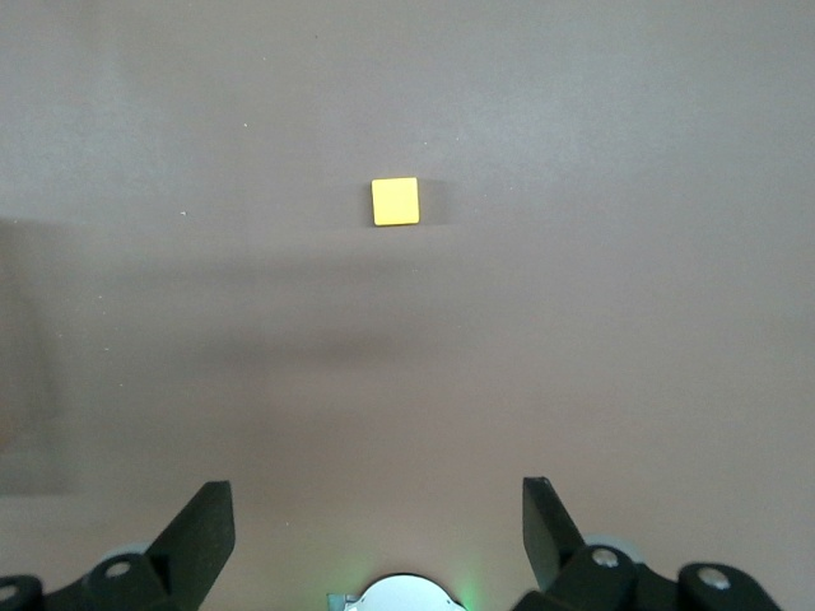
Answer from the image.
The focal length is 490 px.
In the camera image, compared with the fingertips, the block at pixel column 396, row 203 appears higher.
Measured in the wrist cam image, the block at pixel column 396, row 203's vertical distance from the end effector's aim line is 5.2 inches up.
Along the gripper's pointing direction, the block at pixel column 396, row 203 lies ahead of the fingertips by 16.3 inches.
